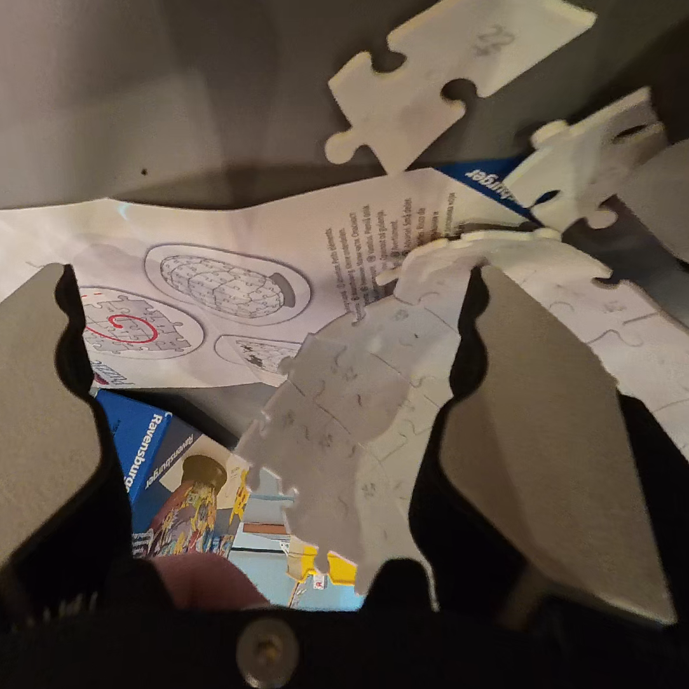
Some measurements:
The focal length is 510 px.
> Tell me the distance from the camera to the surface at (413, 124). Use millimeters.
92
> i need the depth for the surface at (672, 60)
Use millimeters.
85
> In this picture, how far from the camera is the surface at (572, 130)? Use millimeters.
95
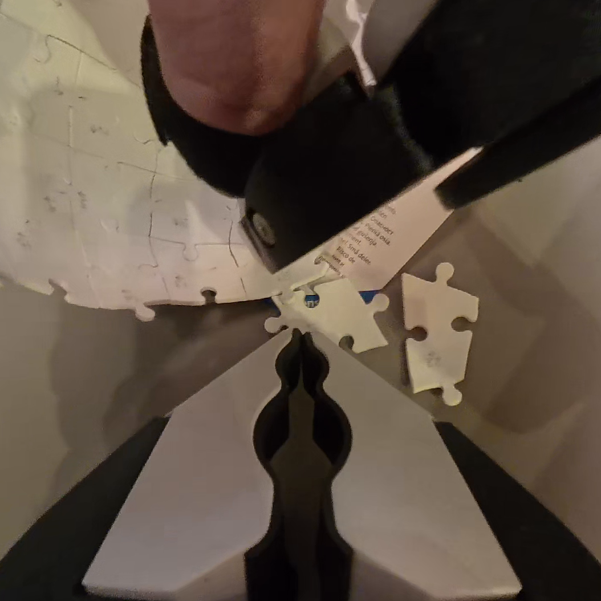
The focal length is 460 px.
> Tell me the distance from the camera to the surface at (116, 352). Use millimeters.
168
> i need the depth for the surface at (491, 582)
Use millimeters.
59
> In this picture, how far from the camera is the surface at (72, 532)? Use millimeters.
66
